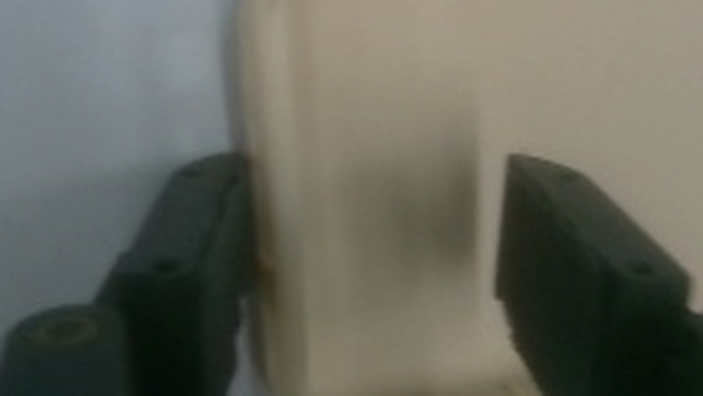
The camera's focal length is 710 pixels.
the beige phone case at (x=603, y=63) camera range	4.7 inches
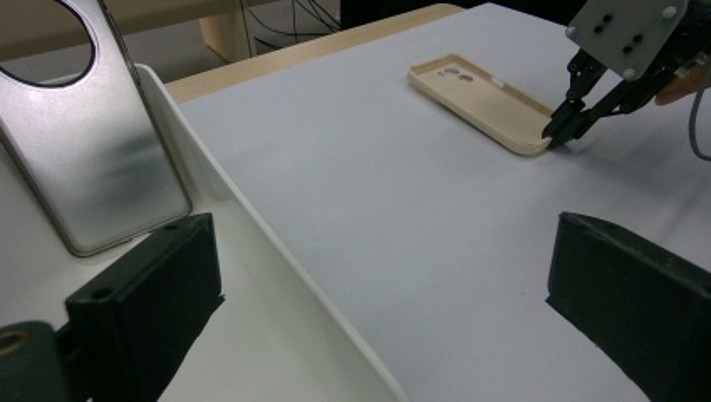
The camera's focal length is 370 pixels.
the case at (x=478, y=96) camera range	15.5 inches
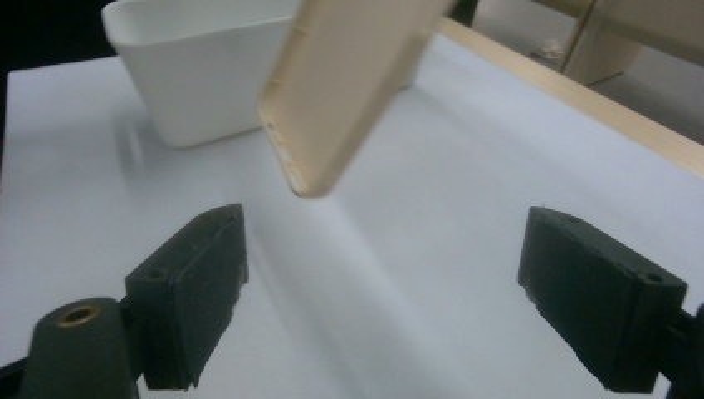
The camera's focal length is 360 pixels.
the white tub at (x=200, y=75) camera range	10.6 inches
